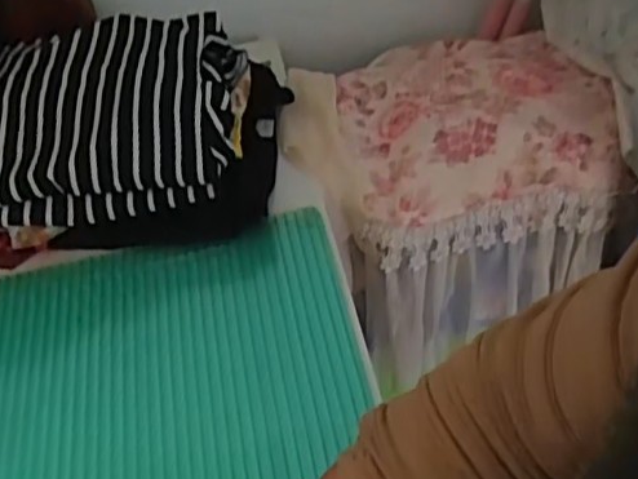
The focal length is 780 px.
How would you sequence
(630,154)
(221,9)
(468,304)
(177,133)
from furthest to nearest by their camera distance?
1. (221,9)
2. (468,304)
3. (630,154)
4. (177,133)

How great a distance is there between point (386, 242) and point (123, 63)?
327 mm

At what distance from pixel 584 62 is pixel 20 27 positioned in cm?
72.7

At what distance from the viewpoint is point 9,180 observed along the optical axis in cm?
76.5

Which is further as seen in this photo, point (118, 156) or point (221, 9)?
point (221, 9)

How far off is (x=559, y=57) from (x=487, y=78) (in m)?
0.171

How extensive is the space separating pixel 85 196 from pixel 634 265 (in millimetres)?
576

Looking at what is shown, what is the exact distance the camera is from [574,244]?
916 mm

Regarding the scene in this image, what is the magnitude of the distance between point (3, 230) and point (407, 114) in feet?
1.500

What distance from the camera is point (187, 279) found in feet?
2.569

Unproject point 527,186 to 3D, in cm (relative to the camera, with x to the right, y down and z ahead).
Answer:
(23.4, -5.9, 86.7)

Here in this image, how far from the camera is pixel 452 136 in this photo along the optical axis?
878mm

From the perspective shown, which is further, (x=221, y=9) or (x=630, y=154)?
(x=221, y=9)

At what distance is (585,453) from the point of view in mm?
354

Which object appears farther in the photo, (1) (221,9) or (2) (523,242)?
(1) (221,9)

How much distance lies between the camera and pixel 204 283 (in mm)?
783

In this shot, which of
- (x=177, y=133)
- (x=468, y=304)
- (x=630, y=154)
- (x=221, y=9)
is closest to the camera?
(x=177, y=133)

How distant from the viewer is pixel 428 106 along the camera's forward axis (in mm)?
901

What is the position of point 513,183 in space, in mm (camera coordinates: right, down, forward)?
(217, -62, 865)

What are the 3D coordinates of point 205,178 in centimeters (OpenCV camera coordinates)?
(-10.8, -5.8, 76.4)

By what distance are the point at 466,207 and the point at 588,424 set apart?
53.5 cm

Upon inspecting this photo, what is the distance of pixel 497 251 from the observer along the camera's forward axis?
90.5 centimetres

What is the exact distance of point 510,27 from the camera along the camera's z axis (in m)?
1.112
